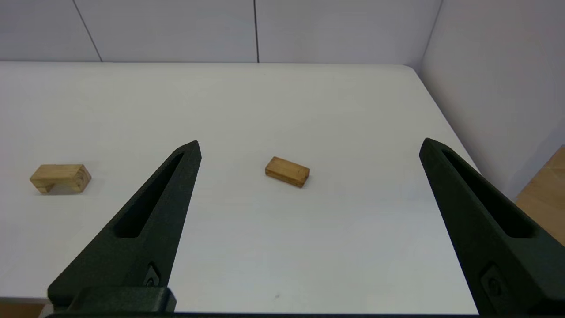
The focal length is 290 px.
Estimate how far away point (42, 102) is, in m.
0.621
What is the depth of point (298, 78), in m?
0.699
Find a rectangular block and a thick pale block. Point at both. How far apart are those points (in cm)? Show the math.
Rectangular block: pixel (287, 171), depth ≈ 43.7 cm
Thick pale block: pixel (67, 175), depth ≈ 41.0 cm
Offset in the image plane ≈ 31.9 cm
Depth offset = 43.7 - 41.0 = 2.7 cm
Distance = sqrt(offset in the image plane^2 + depth offset^2) = sqrt(31.9^2 + 2.7^2) = 32.0 cm
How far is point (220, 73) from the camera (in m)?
0.719
